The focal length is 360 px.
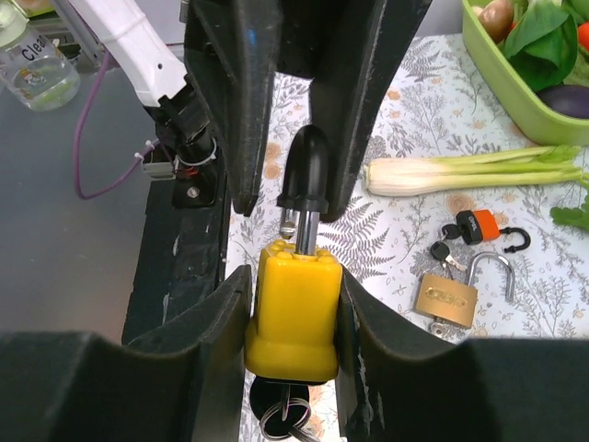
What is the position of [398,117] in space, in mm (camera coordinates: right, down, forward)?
(173, -179, 600)

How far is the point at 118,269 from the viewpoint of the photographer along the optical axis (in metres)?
0.523

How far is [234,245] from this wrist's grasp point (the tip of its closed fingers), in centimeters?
37.9

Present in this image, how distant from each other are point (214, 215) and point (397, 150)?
0.301 meters

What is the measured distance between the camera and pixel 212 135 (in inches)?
22.82

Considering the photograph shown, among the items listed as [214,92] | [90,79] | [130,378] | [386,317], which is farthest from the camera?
[90,79]

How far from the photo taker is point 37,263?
1.782 ft

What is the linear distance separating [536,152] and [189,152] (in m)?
0.507

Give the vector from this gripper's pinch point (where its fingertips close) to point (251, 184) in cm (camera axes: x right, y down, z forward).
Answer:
(-1.2, -3.2, -3.8)

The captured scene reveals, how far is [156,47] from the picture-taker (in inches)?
16.95

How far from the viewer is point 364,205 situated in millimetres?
528

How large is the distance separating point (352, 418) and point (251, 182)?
0.233 ft

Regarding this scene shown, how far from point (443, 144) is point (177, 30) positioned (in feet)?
1.865

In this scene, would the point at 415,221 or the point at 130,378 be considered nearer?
the point at 130,378

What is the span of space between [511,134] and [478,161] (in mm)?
106

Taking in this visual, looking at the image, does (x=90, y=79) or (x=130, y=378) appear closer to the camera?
(x=130, y=378)

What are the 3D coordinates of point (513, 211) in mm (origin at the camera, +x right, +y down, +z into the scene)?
(305, -19, 499)

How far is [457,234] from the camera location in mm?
476

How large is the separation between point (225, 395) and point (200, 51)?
0.129m

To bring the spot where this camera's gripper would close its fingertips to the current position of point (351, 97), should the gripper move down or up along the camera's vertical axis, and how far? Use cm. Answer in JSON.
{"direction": "up", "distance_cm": 5.9}

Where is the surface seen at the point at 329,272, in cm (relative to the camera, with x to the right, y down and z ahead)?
(1.0, 1.3, 10.3)

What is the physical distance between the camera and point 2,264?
54.9 cm

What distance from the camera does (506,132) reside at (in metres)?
0.564

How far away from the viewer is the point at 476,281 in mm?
459

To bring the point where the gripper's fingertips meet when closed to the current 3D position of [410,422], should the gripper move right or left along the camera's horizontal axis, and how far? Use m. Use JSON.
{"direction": "right", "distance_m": 0.019}

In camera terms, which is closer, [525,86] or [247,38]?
[247,38]

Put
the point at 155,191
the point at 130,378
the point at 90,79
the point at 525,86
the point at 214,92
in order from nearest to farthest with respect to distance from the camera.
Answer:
the point at 130,378 < the point at 214,92 < the point at 525,86 < the point at 155,191 < the point at 90,79
